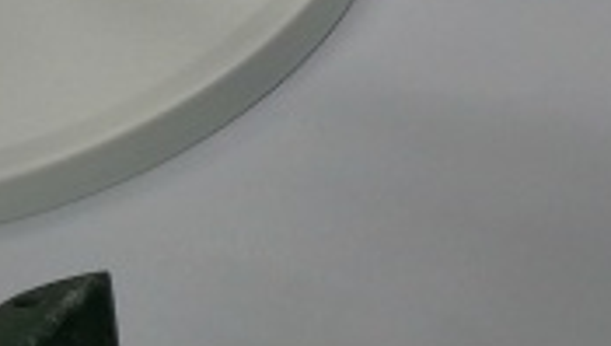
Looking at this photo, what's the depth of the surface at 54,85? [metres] 0.179
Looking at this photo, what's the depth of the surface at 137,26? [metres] 0.187
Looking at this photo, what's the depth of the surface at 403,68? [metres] 0.172
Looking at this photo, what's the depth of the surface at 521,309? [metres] 0.128
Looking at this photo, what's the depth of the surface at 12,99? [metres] 0.179
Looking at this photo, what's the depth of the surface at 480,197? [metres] 0.145
